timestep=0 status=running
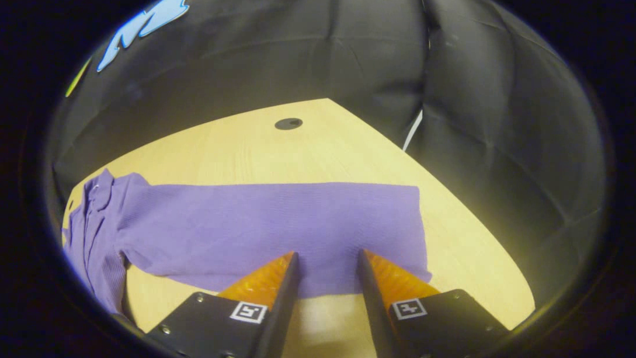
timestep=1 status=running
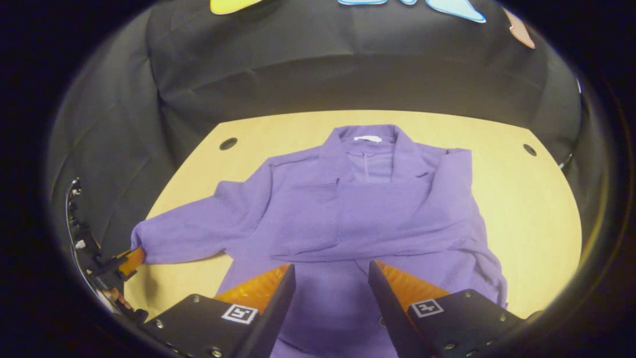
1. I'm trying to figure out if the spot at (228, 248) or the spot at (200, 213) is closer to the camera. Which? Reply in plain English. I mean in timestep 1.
Between the spot at (228, 248) and the spot at (200, 213), the one closer to the camera is the spot at (228, 248).
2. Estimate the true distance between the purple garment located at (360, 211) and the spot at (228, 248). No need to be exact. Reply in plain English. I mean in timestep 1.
From the purple garment located at (360, 211) to the spot at (228, 248) it is 210 mm.
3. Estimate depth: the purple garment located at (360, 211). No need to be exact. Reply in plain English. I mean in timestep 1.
The camera sees the purple garment located at (360, 211) at a depth of 250 mm.
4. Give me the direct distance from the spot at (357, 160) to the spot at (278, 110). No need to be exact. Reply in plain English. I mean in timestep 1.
Straight-line distance, the spot at (357, 160) to the spot at (278, 110): 336 mm.
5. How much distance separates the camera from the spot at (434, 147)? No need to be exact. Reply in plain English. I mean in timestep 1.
Along the camera's viewing axis, the spot at (434, 147) is 314 mm out.
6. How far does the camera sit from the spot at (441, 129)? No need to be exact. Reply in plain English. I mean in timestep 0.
The spot at (441, 129) is at a depth of 353 mm.
